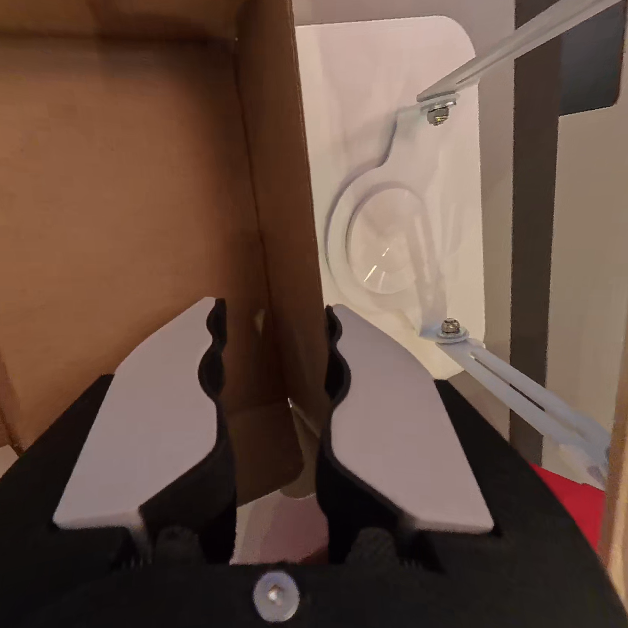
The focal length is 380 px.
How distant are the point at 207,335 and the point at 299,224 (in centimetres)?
4.6

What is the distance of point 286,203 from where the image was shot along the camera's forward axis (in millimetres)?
126

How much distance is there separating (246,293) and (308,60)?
0.130m

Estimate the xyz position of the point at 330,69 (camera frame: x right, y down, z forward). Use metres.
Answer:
(0.006, -0.126, 0.207)

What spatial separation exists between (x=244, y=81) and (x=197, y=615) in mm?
149

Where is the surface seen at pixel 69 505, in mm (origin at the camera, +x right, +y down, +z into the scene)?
(-41, 32, 57)

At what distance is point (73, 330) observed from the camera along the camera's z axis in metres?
0.125

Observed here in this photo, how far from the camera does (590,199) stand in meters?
0.344

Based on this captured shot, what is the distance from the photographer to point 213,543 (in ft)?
0.703

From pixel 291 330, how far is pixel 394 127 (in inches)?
6.02

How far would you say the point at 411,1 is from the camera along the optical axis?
0.228 metres

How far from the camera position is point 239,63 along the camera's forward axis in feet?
0.439

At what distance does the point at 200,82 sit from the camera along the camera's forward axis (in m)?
0.133

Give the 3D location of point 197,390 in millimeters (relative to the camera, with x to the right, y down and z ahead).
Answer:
(-27, 18, 84)

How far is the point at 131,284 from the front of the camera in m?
0.132

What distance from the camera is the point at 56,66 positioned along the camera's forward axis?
11.1cm

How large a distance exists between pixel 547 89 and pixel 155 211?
0.972ft

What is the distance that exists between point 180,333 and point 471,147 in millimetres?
238
